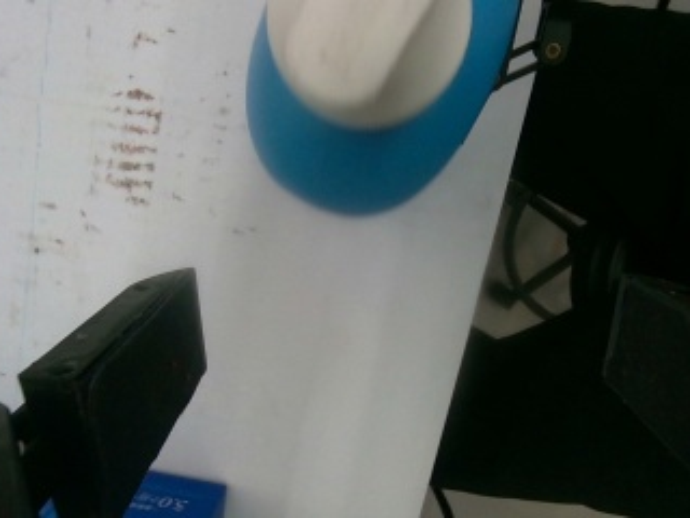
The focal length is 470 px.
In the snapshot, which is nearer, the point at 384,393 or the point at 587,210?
the point at 384,393

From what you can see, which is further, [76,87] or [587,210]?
[587,210]

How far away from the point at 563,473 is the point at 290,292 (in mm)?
326

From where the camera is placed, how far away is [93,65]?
30.6 cm

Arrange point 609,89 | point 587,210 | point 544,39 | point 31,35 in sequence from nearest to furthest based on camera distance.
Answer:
point 544,39 < point 31,35 < point 609,89 < point 587,210

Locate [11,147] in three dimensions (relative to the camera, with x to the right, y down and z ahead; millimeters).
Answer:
(-219, -73, 310)

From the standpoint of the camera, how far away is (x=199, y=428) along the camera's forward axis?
339 mm

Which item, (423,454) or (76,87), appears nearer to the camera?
(76,87)

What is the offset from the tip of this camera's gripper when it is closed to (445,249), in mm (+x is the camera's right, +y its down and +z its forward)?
(57, -14, 211)

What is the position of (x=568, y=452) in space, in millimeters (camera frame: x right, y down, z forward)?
(211, 183, 435)

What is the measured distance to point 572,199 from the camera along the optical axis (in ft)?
1.596

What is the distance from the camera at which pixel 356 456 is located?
0.345 m

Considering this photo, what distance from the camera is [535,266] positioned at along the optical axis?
953 millimetres

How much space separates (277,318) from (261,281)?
2.8 cm

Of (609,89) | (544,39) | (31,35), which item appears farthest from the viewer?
(609,89)

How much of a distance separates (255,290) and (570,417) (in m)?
0.321

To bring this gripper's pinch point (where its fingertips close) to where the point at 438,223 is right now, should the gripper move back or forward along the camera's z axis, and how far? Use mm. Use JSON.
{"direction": "forward", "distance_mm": 209}

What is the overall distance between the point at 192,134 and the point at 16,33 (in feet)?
0.410

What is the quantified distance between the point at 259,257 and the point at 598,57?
34.6 cm

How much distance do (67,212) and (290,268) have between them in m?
0.153

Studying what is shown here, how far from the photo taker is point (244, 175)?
31.8cm

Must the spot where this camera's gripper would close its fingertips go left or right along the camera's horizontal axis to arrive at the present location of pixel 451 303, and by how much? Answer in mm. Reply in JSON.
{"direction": "right", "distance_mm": 63}

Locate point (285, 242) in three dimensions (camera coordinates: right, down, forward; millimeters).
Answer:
(-41, -11, 324)

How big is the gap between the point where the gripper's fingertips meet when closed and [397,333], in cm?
22.5

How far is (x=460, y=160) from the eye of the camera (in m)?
0.315

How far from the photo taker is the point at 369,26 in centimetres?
8.2

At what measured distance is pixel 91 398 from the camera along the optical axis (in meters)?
0.062
